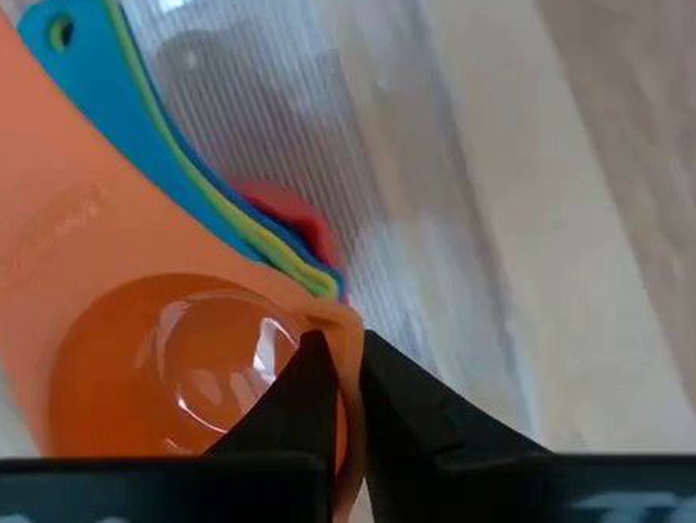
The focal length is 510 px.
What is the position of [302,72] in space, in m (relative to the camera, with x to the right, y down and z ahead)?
(-0.017, -0.070, 0.188)

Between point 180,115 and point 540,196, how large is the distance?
0.465 ft

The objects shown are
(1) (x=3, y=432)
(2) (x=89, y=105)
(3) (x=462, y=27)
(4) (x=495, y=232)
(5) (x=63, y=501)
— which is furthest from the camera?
(1) (x=3, y=432)

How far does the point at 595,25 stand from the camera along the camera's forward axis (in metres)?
0.182

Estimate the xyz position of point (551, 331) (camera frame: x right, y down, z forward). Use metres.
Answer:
(0.083, 0.029, 0.216)

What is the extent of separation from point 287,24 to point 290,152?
0.046 meters

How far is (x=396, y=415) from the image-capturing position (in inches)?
2.79

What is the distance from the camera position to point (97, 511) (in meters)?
0.034

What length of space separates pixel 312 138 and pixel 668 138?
128mm

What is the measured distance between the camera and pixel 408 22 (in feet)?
0.598

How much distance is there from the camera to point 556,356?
0.721ft

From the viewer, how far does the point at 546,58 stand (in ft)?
0.608

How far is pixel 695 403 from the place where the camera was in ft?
0.737

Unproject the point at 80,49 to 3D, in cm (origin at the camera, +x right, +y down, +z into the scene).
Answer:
(-7.1, -5.7, 12.8)

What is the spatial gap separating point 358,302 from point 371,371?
0.425 ft

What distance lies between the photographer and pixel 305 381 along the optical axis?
79 mm

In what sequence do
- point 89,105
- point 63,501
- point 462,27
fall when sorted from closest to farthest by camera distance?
point 63,501
point 89,105
point 462,27

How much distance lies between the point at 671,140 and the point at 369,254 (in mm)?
115

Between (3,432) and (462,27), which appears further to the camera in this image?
(3,432)

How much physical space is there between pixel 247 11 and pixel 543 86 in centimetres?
11.0

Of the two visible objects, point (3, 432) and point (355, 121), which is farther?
point (3, 432)

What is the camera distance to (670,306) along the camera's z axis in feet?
0.695
